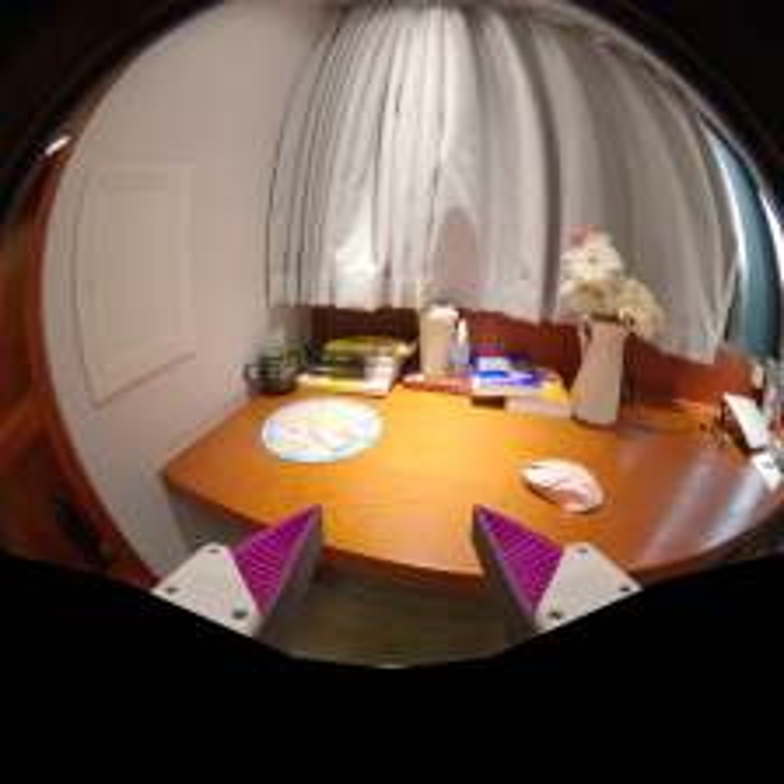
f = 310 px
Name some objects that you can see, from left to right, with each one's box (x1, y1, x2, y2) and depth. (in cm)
- dark green mug: [245, 346, 298, 396], 63.0 cm
- round blue placemat: [259, 399, 382, 462], 53.8 cm
- book: [298, 357, 402, 396], 69.9 cm
- book: [298, 343, 399, 378], 71.7 cm
- book: [326, 336, 416, 357], 70.3 cm
- book: [402, 371, 472, 396], 68.5 cm
- clear plastic bottle: [448, 318, 469, 382], 64.8 cm
- book: [472, 354, 542, 399], 65.4 cm
- book: [504, 364, 574, 416], 56.5 cm
- pink cloth: [522, 458, 602, 511], 34.4 cm
- white flower vase: [570, 322, 630, 427], 52.2 cm
- black cable: [623, 336, 693, 434], 56.8 cm

